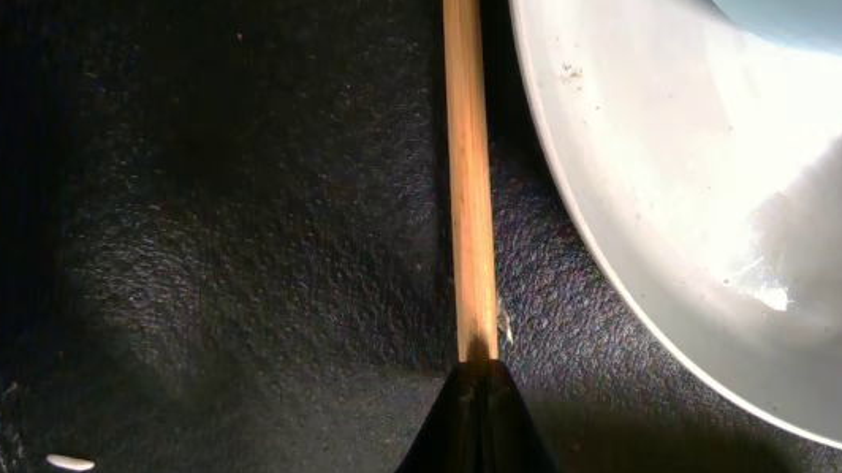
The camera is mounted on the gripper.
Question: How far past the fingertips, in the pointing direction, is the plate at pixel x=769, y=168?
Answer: About 2.2 centimeters.

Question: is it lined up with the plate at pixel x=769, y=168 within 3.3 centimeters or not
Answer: No.

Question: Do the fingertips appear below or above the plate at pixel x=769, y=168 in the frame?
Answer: Below.

